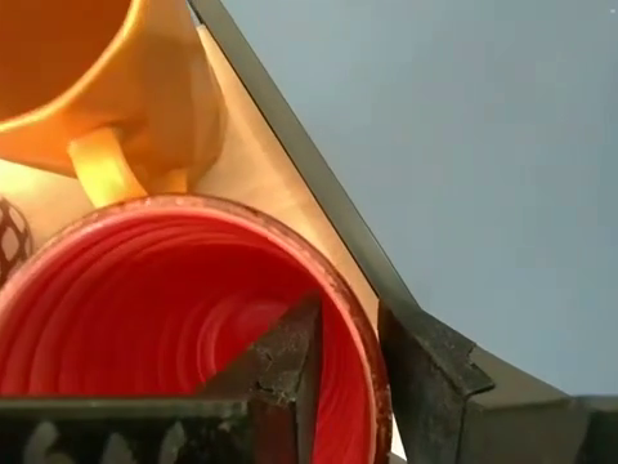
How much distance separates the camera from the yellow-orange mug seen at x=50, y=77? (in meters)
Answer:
0.162 m
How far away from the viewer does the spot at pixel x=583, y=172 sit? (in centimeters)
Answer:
32.5 cm
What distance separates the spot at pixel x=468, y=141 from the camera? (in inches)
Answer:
13.3 in
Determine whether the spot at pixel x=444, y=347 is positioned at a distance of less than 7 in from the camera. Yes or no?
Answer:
yes
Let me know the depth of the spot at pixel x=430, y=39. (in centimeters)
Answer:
35.4 cm
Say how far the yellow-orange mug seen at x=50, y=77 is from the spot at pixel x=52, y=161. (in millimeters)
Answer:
62 mm
